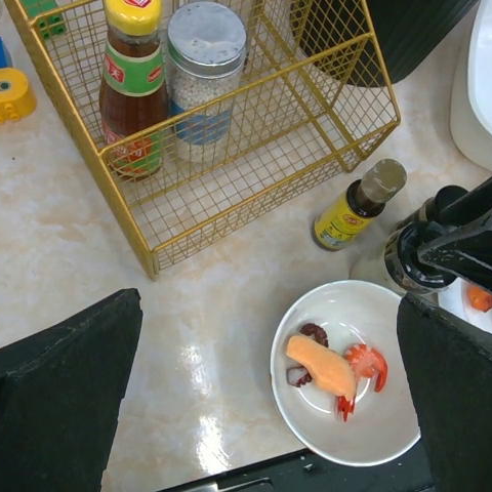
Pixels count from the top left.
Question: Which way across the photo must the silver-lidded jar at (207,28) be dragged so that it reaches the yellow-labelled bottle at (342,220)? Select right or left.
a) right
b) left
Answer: a)

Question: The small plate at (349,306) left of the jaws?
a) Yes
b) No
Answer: b)

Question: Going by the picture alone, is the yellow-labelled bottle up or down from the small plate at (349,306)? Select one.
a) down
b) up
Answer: b)

